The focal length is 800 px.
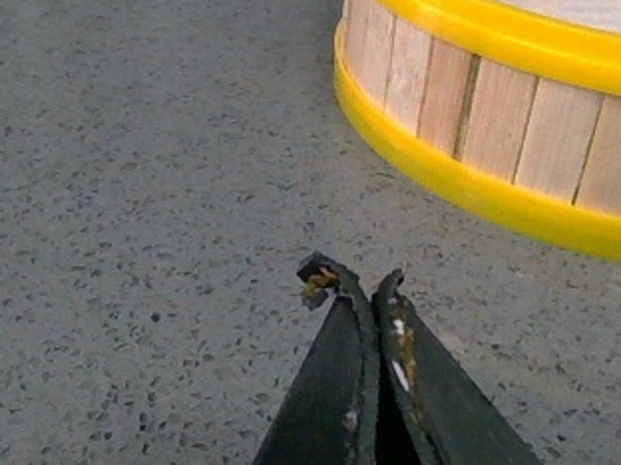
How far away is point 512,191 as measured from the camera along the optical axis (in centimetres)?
23.5

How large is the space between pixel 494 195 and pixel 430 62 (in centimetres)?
4.4

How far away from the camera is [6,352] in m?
0.192

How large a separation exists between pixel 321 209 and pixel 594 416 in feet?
0.319

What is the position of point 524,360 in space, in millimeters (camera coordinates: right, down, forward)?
(53, 31, 202)

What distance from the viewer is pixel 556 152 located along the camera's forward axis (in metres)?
0.224

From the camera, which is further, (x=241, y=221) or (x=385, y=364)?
(x=241, y=221)

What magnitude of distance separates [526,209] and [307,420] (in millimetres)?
173

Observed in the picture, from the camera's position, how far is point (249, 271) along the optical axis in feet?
0.724

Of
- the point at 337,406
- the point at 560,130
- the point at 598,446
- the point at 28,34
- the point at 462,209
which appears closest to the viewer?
the point at 337,406

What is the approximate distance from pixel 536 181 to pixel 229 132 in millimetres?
107

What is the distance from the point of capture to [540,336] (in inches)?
8.21

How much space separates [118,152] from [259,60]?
0.088 metres

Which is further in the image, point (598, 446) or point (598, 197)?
point (598, 197)

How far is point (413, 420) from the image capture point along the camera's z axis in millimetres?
78

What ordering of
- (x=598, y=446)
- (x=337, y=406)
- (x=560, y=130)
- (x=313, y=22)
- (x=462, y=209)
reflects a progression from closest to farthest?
(x=337, y=406)
(x=598, y=446)
(x=560, y=130)
(x=462, y=209)
(x=313, y=22)

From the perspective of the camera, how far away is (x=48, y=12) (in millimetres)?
356

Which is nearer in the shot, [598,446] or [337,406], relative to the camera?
[337,406]

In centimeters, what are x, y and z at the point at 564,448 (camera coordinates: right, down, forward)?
(5.6, 4.7, 18.2)

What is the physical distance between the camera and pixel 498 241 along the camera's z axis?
0.239m

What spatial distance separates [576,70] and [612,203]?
42mm

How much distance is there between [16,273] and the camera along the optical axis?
214 mm

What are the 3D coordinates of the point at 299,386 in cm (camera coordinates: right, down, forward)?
(-0.1, 1.5, 8.1)
